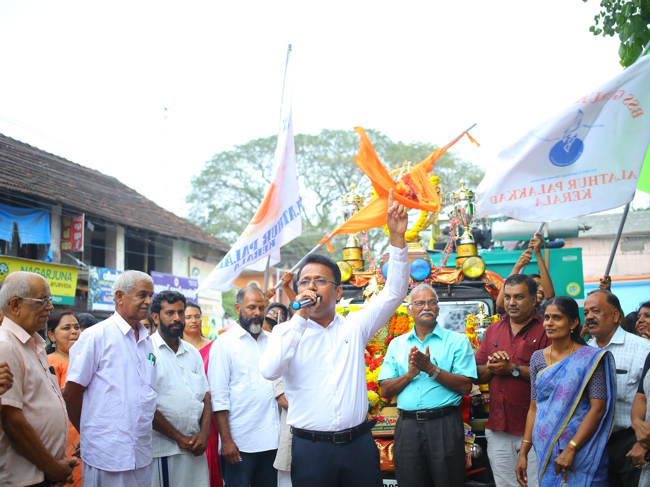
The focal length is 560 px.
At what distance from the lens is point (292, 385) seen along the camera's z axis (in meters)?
3.40

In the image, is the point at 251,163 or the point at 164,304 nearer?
the point at 164,304

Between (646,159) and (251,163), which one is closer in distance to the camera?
(646,159)

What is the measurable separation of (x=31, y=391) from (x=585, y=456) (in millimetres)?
3503

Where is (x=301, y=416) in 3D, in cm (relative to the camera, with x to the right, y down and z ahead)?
(-14, 101, 329)

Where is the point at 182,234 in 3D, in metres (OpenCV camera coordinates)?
(-5.73, -0.36, 22.66)

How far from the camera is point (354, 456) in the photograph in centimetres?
319

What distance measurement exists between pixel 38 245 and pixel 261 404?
14.1 metres

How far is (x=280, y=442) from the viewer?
4929 mm

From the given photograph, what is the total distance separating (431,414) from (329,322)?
150cm

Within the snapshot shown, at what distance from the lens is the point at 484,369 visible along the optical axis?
15.7 ft

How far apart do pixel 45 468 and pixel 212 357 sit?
6.13 feet

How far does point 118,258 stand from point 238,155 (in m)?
11.7

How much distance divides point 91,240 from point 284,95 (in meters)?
15.9

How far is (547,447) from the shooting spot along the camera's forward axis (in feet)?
12.5

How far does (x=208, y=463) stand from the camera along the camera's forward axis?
5272mm

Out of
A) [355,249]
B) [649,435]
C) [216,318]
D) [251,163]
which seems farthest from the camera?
[251,163]

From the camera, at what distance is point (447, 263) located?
377 inches

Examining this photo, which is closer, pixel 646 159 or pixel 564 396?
pixel 564 396

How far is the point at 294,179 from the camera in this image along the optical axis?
6425mm

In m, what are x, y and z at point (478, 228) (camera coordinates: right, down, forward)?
(3.37, -0.34, 12.39)

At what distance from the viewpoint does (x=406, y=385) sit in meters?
4.61

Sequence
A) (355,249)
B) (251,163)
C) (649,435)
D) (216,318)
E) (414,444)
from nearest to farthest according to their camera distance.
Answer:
1. (649,435)
2. (414,444)
3. (355,249)
4. (216,318)
5. (251,163)
